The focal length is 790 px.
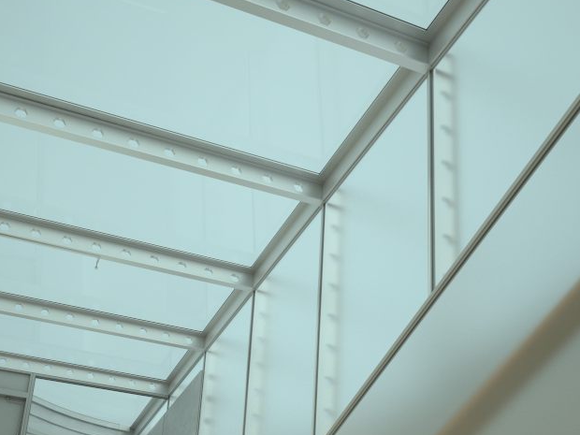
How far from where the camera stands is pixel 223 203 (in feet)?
26.3

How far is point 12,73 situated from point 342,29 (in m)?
2.52

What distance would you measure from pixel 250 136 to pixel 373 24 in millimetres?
1465

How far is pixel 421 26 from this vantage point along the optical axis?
634 centimetres

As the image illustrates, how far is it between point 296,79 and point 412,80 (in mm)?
879

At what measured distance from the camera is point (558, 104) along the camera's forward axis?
467 centimetres

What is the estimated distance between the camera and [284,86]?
6789 mm

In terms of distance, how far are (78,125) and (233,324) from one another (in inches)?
127

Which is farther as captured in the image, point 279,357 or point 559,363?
point 279,357

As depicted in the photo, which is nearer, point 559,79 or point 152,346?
point 559,79

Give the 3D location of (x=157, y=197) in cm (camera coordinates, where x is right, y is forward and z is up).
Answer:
(-125, 793, 17)

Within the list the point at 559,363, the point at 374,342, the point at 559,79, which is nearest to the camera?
the point at 559,363

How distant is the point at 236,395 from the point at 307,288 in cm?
179

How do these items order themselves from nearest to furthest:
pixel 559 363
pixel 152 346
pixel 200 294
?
pixel 559 363 < pixel 200 294 < pixel 152 346

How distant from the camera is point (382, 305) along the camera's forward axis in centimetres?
585

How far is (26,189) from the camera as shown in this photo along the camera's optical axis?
25.6ft

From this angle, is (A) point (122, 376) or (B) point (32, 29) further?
(A) point (122, 376)

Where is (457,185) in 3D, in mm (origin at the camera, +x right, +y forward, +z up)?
(1059, 5394, 177)

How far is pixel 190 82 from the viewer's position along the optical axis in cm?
675

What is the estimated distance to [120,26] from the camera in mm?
6308

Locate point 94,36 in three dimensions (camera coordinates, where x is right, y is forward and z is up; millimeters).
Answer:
(-1403, 6374, 1229)

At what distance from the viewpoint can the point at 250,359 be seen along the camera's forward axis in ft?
27.5

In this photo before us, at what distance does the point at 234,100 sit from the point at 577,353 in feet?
18.6
